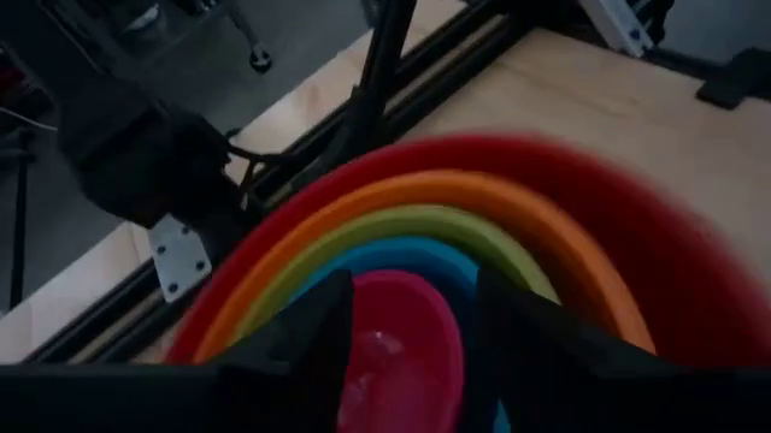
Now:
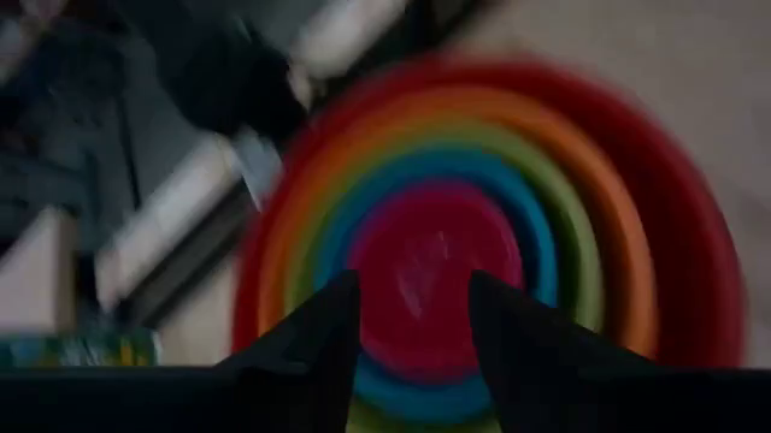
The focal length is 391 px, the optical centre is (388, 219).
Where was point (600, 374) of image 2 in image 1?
on the gripper
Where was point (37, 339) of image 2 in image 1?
out of view
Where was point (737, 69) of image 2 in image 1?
[652, 173]
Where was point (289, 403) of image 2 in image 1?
on the gripper
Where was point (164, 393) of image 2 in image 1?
on the gripper
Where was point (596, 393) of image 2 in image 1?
on the gripper
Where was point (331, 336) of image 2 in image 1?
on the gripper
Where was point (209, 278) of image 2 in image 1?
hidden
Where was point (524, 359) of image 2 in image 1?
on the gripper
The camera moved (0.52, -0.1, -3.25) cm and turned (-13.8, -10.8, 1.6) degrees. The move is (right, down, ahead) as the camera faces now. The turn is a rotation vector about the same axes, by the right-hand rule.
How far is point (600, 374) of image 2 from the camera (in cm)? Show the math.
Match in image 1: it moves with the camera, so can't triangulate
Depth by eye ≈ 5.5 cm
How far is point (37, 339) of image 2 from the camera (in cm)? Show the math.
Match in image 1: out of view, so can't triangulate
Depth by eye ≈ 35.2 cm
